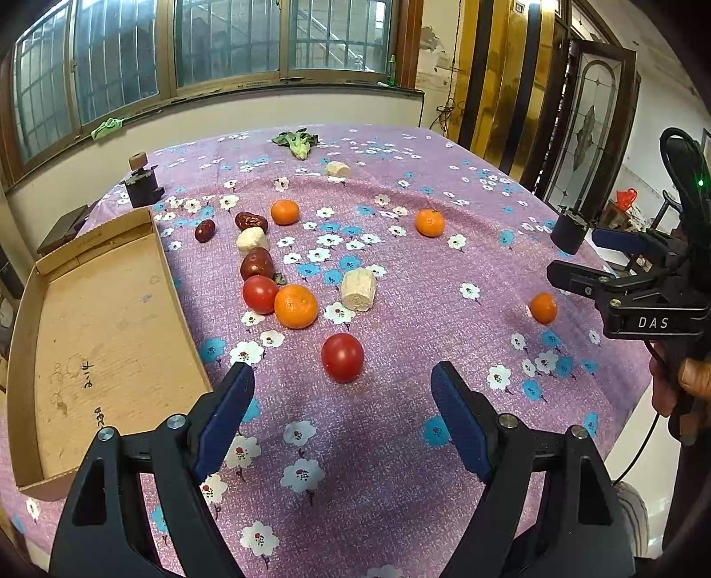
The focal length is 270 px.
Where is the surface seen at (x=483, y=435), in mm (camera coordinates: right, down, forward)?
(42, 42, 65)

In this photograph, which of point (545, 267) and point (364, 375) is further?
point (545, 267)

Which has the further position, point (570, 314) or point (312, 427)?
point (570, 314)

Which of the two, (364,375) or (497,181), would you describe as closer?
(364,375)

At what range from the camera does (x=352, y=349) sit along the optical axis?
0.175m

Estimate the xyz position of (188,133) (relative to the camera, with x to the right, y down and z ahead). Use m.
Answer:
(-0.771, -0.793, 1.047)

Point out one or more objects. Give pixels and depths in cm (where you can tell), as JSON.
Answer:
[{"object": "purple flowered tablecloth", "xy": [400, 276], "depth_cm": 26.4}, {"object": "round red tomato", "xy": [342, 357], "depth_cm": 17.1}, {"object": "empty shallow cardboard tray", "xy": [27, 338]}]

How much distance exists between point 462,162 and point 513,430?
25.38 inches

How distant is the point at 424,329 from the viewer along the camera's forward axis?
220mm

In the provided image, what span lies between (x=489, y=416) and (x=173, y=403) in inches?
7.49

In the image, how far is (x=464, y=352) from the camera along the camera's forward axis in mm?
204

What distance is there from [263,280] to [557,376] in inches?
10.60

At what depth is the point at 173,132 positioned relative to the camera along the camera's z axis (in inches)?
39.73

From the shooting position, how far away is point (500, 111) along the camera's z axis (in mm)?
1058

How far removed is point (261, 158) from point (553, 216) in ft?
1.963

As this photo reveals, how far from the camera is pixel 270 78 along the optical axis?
1.076m

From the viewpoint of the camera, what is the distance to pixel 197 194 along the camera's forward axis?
1.201ft

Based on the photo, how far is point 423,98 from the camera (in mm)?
1243
